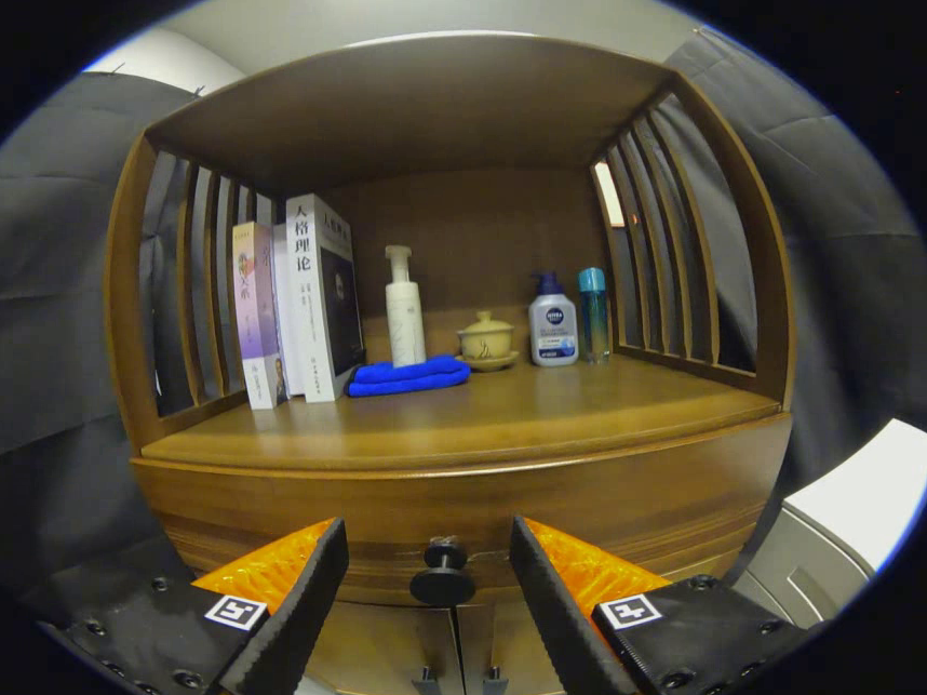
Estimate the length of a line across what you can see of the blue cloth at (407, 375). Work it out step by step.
True span: about 13.0 cm
Edge pixels: (350, 382), (469, 368)
Apparent span = sqrt((469 - 350)^2 + (382 - 368)^2) = 120 px
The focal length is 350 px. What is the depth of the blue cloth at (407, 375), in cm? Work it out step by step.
Depth = focal length * true span / apparent span = 350 * 13.0 / 120 = 37.9 cm
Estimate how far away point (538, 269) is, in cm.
50.2
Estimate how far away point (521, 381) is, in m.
0.373
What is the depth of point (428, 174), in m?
0.481
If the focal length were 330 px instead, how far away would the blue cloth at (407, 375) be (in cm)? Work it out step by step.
Depth = focal length * true span / apparent span = 330 * 13.0 / 120 = 35.8 cm
